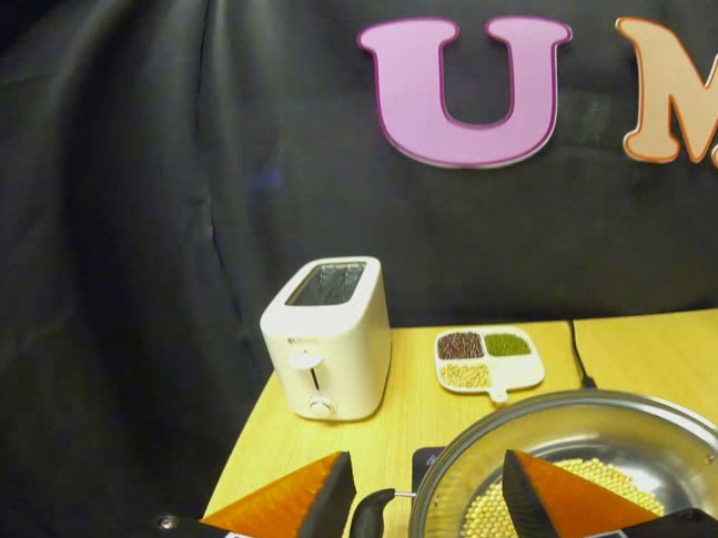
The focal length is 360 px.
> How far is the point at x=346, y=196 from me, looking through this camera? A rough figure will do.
568 millimetres
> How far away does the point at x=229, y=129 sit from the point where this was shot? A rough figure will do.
548 millimetres
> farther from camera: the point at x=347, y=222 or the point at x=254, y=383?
the point at x=254, y=383
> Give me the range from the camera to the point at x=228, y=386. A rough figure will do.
622 millimetres
